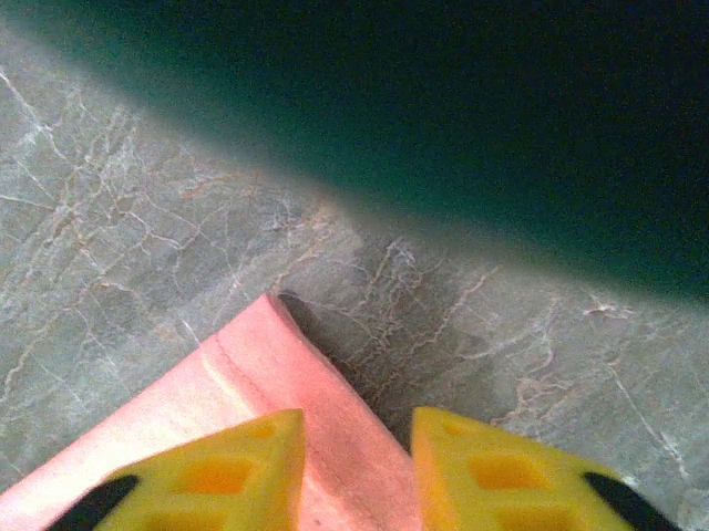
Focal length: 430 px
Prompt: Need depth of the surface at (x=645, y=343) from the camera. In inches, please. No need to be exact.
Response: 4

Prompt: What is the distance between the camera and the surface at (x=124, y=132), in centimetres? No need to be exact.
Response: 12

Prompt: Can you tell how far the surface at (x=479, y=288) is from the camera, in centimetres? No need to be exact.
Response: 11

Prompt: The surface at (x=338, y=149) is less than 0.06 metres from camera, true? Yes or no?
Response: No.

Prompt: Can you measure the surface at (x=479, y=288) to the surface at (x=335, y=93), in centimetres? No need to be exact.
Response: 6

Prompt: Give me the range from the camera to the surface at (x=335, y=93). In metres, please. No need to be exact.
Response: 0.11

